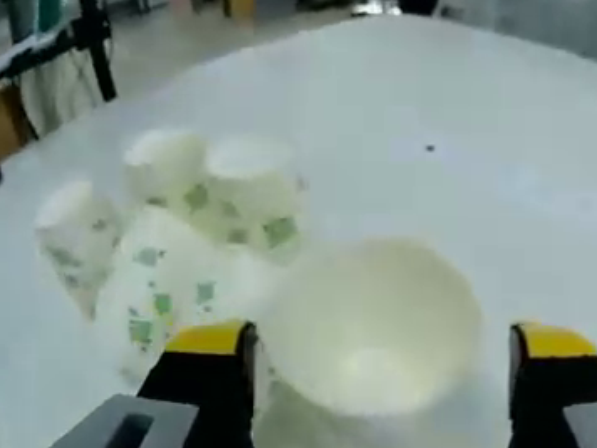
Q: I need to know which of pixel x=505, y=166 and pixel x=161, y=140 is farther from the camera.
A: pixel x=505, y=166
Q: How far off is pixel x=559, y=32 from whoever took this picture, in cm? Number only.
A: 58.0
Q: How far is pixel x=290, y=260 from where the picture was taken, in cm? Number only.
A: 22.2
